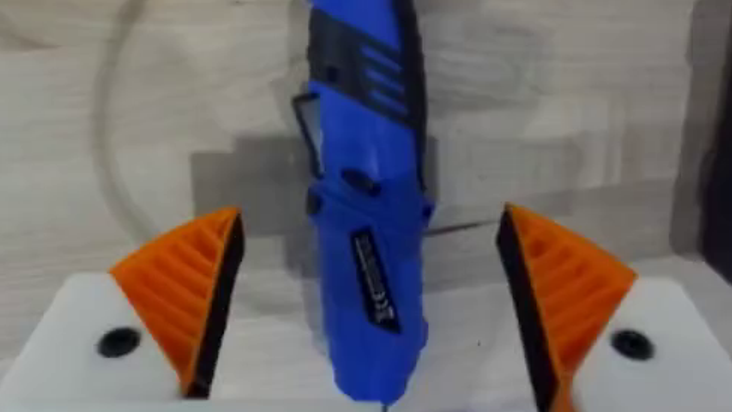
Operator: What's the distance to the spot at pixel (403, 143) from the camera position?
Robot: 222 mm
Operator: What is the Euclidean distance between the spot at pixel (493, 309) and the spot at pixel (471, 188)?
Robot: 71 mm
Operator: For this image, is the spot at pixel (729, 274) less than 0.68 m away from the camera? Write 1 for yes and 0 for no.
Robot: 1
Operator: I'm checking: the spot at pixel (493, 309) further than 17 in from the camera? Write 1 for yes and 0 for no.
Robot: 0
